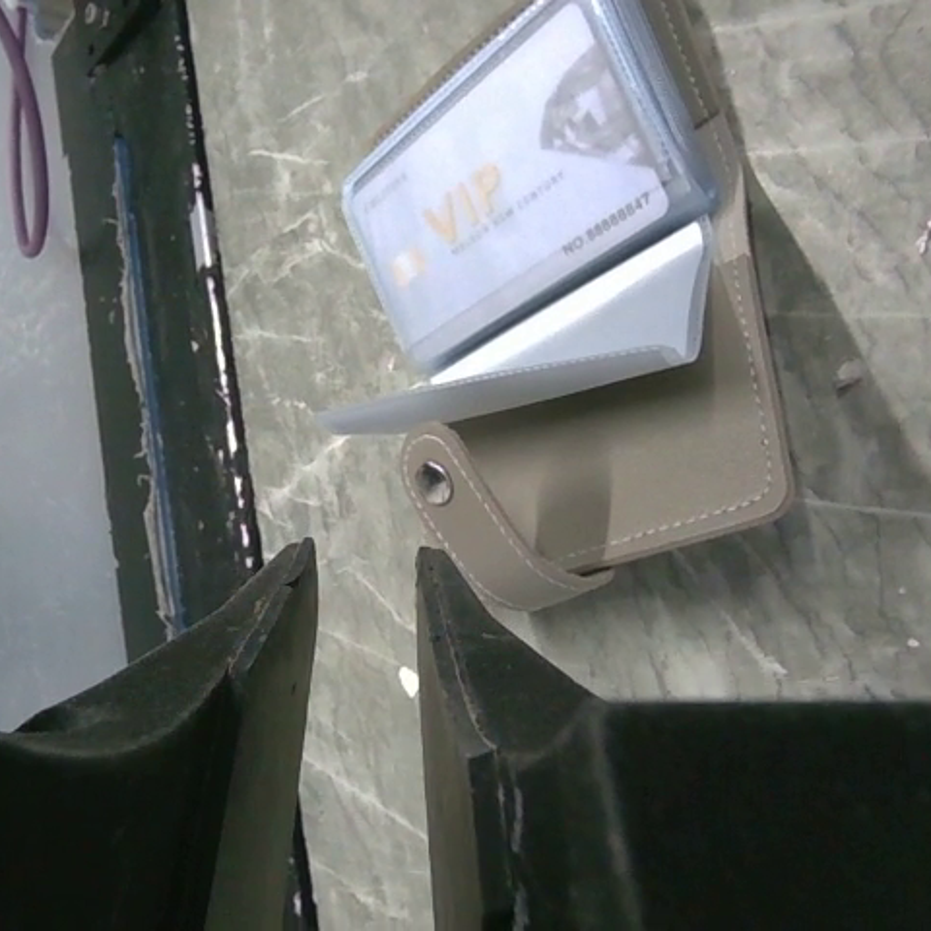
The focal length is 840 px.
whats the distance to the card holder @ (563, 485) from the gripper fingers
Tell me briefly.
The gap is 63 millimeters.

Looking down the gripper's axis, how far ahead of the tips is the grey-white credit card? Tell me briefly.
The grey-white credit card is 105 millimeters ahead.

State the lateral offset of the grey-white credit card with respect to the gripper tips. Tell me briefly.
It's 40 millimeters to the right.

